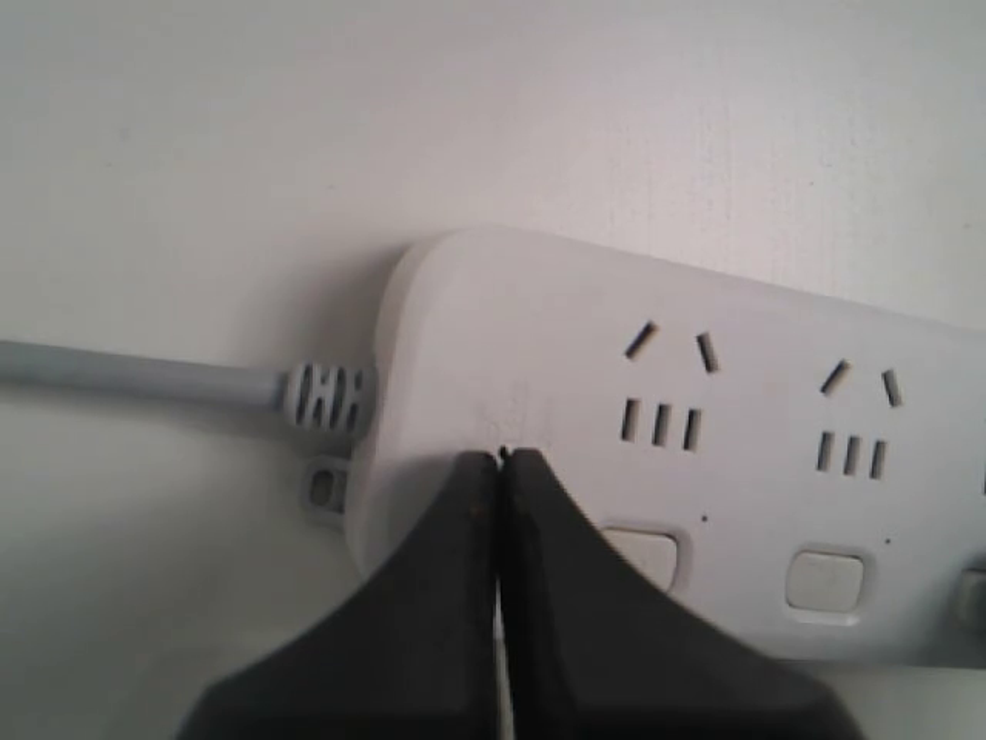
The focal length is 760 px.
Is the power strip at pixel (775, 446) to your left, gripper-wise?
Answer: Nope.
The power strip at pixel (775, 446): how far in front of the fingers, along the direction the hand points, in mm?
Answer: Approximately 24 mm.
